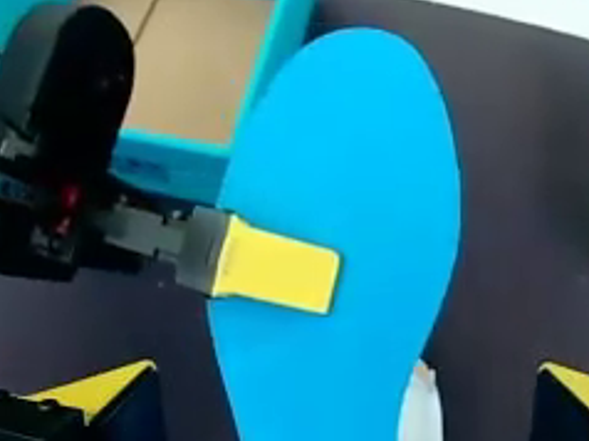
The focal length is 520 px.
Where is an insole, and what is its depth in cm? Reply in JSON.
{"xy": [345, 154], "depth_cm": 18.8}
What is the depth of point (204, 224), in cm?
15.8
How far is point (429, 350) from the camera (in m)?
0.504
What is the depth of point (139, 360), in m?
0.485
